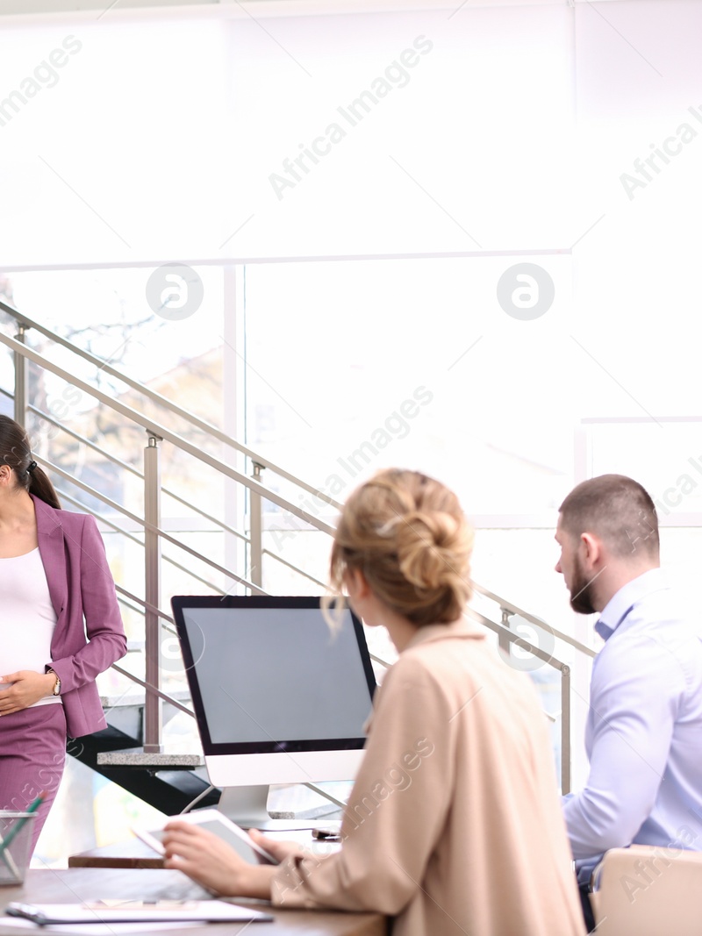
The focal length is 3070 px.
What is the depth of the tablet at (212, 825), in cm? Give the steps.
Edge pixels: (134, 832), (259, 846)
Actual size ≈ 27.7 cm
Apparent size = sqrt((259 - 134)^2 + (846 - 832)^2) = 126 px
Depth = focal length * actual size / apparent size = 3070 * 27.7 / 126 = 674.9 cm
